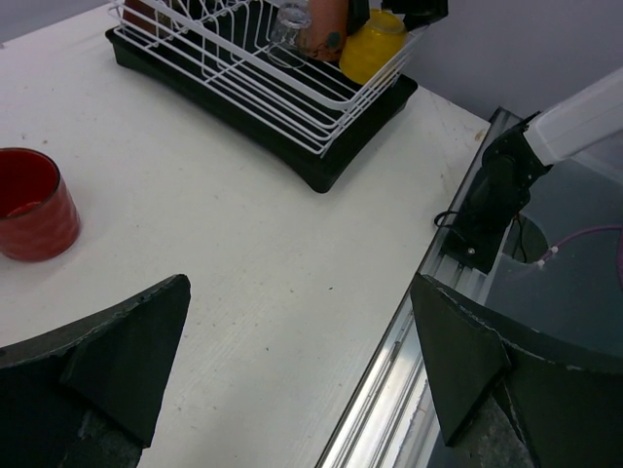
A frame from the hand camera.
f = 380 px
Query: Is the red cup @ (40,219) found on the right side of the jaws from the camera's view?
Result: no
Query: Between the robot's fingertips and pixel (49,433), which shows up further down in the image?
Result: pixel (49,433)
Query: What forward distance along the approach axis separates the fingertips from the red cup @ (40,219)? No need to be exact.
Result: around 17 centimeters
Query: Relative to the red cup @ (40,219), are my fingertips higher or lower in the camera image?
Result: lower
